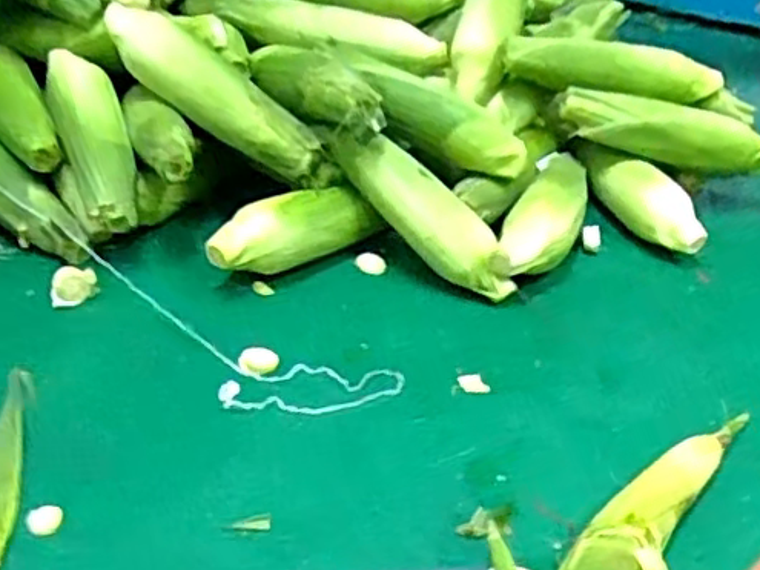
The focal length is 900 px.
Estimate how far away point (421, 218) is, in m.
0.744
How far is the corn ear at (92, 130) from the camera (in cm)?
78.6
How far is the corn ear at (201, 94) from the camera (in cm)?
79.2
